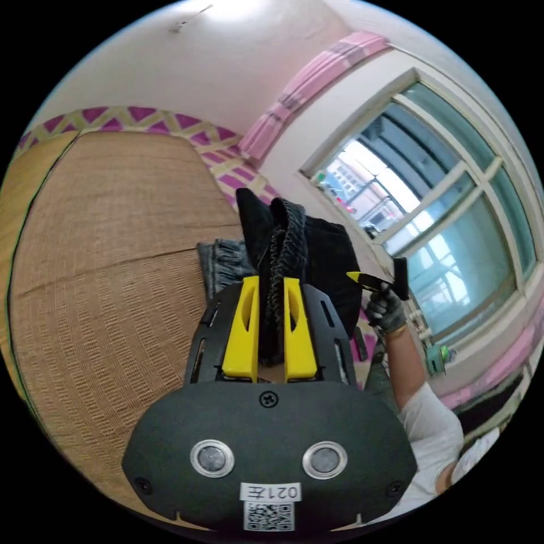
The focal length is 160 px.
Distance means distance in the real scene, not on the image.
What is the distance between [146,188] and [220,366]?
65.7 cm

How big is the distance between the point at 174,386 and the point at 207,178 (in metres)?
0.832

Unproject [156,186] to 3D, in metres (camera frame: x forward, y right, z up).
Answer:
(0.441, -0.440, 0.331)

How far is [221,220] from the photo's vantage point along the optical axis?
55.7cm

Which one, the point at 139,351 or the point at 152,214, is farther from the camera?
the point at 152,214

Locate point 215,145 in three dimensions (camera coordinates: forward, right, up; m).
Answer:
(1.025, -0.501, 1.099)

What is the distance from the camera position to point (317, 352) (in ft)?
0.220

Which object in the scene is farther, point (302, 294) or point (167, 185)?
point (167, 185)

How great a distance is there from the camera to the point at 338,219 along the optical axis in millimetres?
937

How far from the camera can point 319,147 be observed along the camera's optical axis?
0.872 meters

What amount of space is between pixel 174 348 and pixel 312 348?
303mm

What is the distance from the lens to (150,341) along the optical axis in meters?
0.234

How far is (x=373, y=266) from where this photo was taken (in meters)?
0.867

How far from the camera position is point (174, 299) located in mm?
311

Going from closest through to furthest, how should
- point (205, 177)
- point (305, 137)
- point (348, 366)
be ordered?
point (348, 366)
point (205, 177)
point (305, 137)

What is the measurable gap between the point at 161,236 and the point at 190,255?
104 millimetres

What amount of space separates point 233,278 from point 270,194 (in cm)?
91.3

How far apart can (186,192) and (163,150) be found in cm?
46.6

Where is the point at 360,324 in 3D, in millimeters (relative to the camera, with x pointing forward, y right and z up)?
(771, 463, -264)

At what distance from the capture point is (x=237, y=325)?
0.262 ft

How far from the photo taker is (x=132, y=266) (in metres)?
0.280

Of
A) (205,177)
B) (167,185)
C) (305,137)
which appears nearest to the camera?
(167,185)
